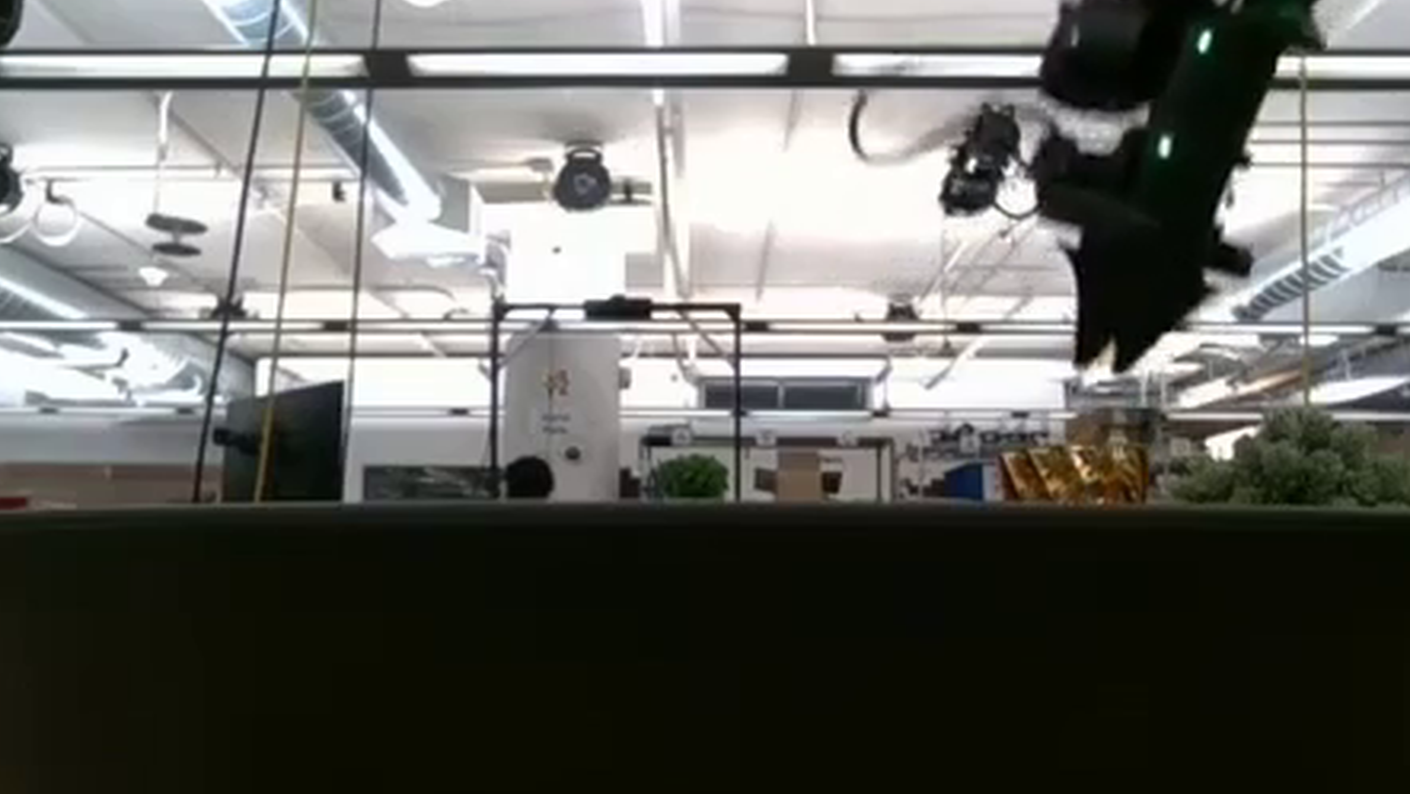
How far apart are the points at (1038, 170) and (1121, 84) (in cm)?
6.9
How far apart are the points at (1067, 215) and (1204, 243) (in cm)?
14.9
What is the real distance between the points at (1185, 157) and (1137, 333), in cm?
11.5
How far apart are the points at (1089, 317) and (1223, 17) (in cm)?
17.4
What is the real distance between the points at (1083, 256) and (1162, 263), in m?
0.082
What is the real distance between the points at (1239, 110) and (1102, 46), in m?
0.091
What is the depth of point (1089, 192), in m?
0.561
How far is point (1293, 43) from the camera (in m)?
0.569
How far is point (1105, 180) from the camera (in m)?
0.619
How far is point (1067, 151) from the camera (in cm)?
62.2
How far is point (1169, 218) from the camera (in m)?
0.597
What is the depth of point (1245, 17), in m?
0.566
